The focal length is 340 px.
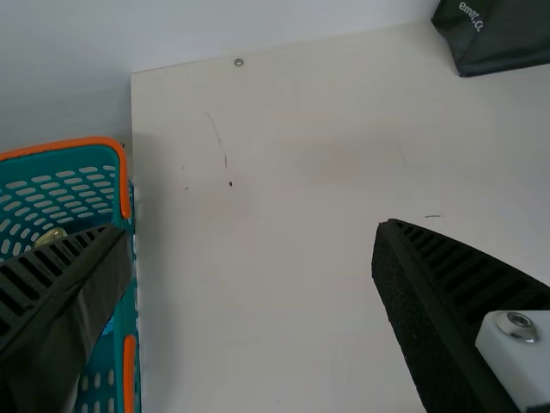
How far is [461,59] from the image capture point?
0.472 m

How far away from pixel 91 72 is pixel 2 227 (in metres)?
0.262

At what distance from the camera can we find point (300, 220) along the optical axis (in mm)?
413

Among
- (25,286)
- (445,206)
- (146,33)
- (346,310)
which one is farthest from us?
(146,33)

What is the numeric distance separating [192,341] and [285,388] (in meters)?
0.112

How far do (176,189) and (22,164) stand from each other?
201 millimetres

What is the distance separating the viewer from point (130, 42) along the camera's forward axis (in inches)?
18.38

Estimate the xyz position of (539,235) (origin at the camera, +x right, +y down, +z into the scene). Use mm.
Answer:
(310, 40, 390)

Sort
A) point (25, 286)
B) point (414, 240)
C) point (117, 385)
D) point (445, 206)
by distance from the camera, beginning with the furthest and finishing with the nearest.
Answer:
point (445, 206) → point (117, 385) → point (414, 240) → point (25, 286)

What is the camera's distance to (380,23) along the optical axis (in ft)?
1.705

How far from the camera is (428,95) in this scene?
47.5cm

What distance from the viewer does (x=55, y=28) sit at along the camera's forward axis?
0.430 m

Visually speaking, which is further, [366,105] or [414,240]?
[366,105]

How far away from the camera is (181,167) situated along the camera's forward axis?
17.73 inches

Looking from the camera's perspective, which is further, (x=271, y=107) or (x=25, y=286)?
(x=271, y=107)

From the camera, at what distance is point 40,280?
0.276 ft

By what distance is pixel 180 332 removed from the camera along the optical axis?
1.212 feet

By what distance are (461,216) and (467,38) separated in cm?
25.2

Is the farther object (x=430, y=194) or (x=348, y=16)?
(x=348, y=16)

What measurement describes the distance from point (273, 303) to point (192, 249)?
11.6 cm

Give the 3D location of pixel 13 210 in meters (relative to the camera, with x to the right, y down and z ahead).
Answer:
(-0.386, 0.013, 0.489)

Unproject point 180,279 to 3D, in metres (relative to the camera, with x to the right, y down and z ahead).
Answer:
(-0.110, 0.091, 0.392)

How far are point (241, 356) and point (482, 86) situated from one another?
1.586 ft
